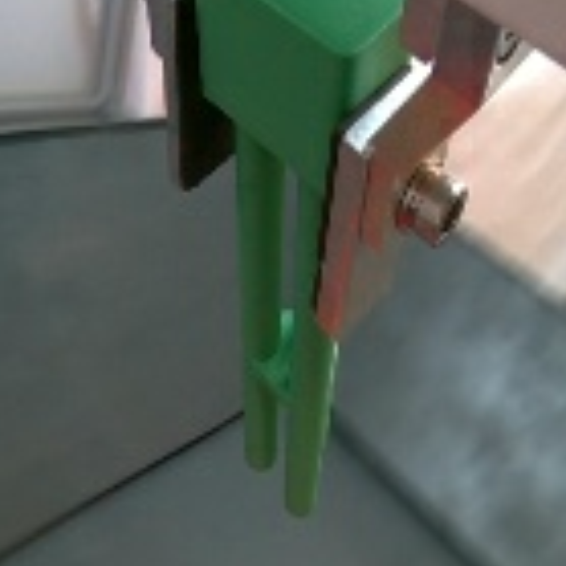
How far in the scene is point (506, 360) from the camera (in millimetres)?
626

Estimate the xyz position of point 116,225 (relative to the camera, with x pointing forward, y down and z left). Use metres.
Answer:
(0.515, -0.034, 0.136)

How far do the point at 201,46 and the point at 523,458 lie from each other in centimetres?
53.5

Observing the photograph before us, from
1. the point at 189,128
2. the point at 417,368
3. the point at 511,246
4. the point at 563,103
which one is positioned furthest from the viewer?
the point at 511,246

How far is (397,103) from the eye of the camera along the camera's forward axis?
0.403 feet

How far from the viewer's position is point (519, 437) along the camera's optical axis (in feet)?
1.96

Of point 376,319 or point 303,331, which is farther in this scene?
point 376,319

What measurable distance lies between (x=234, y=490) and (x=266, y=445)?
1.074 feet

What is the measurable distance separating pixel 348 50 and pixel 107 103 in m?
1.02

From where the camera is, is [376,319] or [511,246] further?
[511,246]

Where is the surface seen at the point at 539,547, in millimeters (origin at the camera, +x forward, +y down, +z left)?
(561, 174, -224)

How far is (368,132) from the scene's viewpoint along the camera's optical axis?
0.12 metres

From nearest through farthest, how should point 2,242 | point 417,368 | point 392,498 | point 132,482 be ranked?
1. point 2,242
2. point 132,482
3. point 392,498
4. point 417,368

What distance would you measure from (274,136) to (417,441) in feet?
1.69

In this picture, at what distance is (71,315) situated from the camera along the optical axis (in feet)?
1.55

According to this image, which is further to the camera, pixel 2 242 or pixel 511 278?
pixel 511 278

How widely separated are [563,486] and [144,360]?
14.89 inches

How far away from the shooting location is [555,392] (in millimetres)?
606

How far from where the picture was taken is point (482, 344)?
63.5 centimetres

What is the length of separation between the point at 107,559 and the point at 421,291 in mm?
377

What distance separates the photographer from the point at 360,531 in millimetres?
555

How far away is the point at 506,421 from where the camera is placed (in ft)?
1.99

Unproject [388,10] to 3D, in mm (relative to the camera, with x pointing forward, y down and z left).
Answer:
(128, -39, -20)
